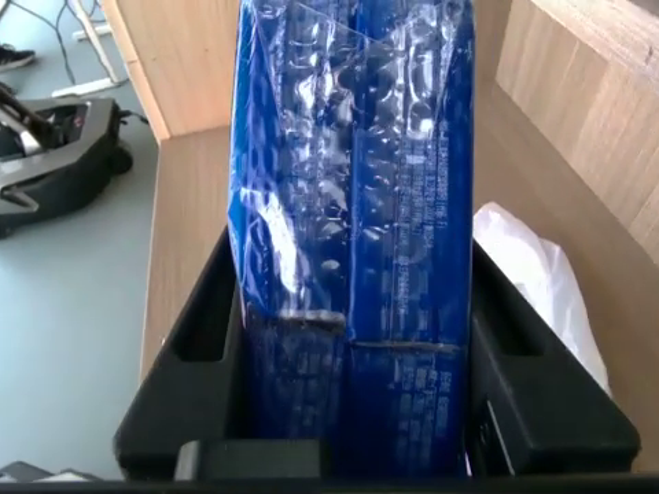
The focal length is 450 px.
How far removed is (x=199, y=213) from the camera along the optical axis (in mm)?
520

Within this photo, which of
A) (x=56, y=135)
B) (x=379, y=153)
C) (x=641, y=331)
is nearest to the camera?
(x=379, y=153)

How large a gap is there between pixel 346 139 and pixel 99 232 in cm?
175.7

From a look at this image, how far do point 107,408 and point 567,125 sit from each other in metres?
1.222

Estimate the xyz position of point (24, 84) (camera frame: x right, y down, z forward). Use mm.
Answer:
(-1648, -880, 2306)

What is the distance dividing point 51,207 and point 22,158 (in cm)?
22.0

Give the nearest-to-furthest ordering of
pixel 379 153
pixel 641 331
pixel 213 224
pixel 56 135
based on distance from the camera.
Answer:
pixel 379 153
pixel 641 331
pixel 213 224
pixel 56 135

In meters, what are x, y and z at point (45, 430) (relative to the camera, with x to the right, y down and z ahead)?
(-0.757, 0.490, 1.149)

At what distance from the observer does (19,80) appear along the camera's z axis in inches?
91.86

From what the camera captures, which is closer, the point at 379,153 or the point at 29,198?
the point at 379,153

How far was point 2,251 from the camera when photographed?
1595mm

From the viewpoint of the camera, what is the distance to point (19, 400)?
3.980 ft

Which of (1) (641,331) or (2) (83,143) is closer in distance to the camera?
(1) (641,331)

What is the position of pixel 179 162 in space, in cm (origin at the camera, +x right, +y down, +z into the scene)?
(-20.0, -11.2, 58.4)

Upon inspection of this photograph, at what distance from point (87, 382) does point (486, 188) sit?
120.6 cm

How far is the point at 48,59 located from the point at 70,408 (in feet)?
7.196

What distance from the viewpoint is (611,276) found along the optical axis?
44.5 centimetres

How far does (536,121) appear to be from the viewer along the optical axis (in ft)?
1.916

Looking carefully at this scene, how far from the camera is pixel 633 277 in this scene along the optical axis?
446 millimetres

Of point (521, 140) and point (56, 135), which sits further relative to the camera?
point (56, 135)

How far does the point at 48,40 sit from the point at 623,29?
10.823 ft

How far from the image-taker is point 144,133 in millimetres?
1972

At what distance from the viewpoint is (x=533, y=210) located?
19.14 inches
